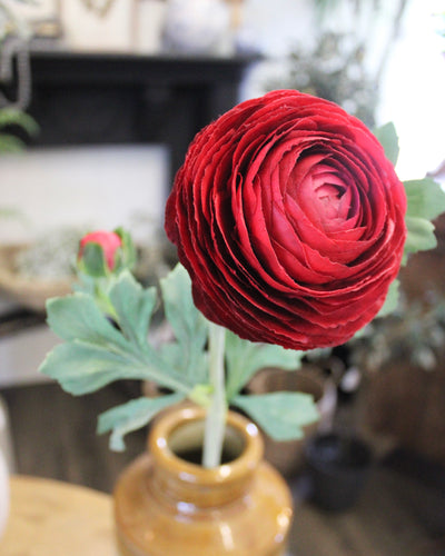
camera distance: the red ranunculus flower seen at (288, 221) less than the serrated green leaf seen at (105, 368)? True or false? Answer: true
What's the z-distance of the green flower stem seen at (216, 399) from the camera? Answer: 35.8 centimeters
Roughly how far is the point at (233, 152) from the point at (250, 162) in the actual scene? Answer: 0.8 centimeters
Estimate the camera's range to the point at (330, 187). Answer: 28.8 centimeters
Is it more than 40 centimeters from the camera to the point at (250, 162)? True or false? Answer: false
